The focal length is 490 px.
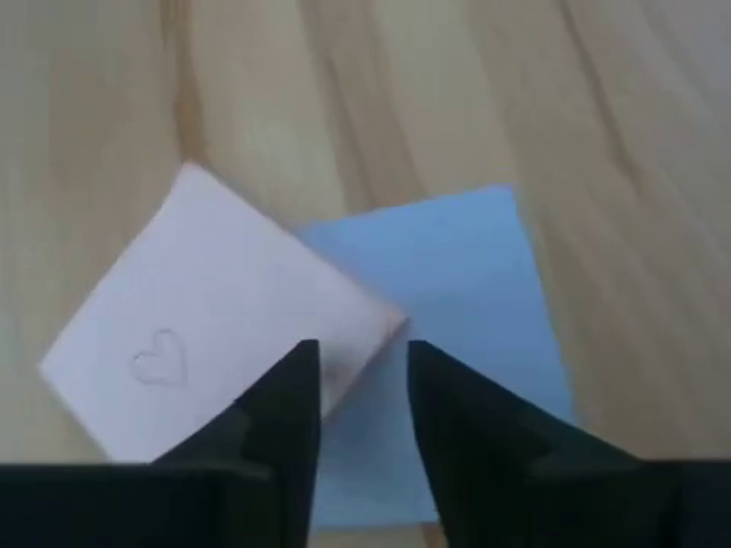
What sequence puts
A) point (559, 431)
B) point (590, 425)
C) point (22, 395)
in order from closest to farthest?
point (559, 431) < point (590, 425) < point (22, 395)

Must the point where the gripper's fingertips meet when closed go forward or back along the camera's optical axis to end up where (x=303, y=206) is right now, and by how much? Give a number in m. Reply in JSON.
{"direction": "forward", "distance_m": 0.030}

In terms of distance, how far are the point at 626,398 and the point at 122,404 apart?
0.400ft

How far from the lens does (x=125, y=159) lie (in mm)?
154

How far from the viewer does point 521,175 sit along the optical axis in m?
0.132

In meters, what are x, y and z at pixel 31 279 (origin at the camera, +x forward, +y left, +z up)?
(0.149, 0.108, -0.002)

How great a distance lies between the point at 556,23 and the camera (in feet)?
0.463

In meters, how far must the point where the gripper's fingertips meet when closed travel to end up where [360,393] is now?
0.016

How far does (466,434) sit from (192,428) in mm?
72

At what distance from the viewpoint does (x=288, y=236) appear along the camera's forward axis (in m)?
0.121

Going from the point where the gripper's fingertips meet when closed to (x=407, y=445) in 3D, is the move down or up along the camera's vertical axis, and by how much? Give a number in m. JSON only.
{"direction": "down", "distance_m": 0.021}

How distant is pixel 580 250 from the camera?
0.126 meters

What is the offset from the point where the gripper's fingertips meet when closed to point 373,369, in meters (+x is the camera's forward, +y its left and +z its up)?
(0.014, -0.002, -0.004)

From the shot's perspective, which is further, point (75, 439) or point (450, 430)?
point (75, 439)

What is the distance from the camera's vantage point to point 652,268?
0.400 feet

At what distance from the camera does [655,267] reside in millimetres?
122

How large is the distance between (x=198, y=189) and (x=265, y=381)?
7.0 centimetres

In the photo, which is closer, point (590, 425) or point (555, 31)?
point (590, 425)

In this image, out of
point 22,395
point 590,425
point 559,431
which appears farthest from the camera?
point 22,395

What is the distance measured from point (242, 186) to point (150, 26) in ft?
0.245

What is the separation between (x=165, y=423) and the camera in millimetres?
118

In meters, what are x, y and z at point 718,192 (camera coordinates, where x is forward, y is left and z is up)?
(0.124, -0.083, 0.019)

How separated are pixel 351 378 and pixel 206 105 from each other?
10.0 centimetres

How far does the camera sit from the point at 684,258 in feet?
0.399

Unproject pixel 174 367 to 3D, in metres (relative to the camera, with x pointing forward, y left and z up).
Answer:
(0.121, 0.048, -0.024)

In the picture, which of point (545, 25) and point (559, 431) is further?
point (545, 25)
